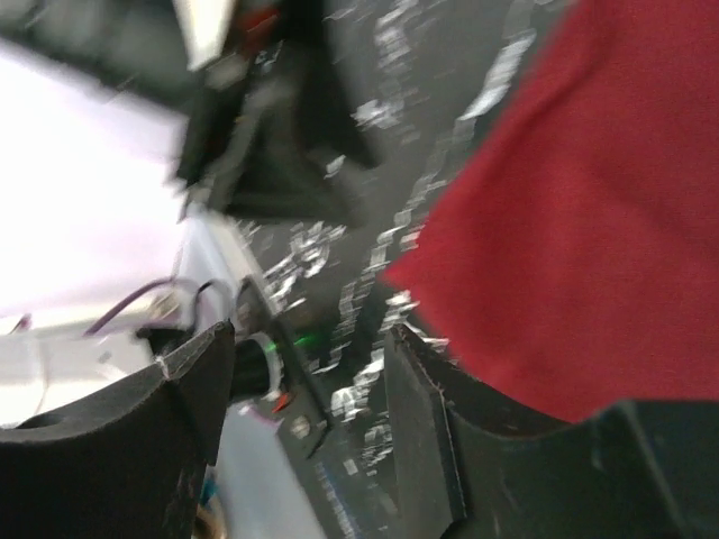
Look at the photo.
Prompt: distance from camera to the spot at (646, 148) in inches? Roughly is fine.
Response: Approximately 8 in.

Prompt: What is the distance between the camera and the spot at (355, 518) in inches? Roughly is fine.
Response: Approximately 17 in.

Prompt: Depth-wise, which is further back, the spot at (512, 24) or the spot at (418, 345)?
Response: The spot at (512, 24).

